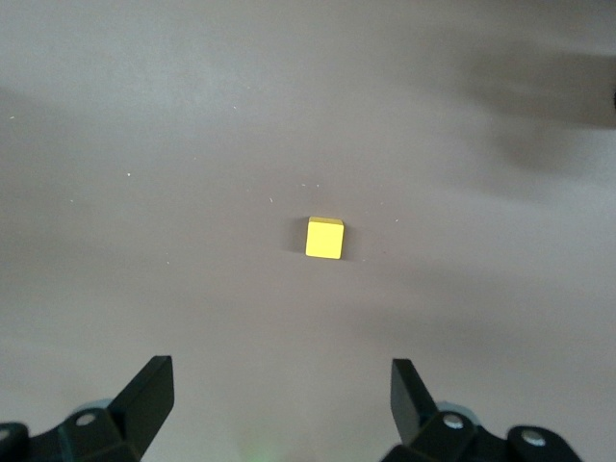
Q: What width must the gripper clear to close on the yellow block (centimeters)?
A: 4.9 cm
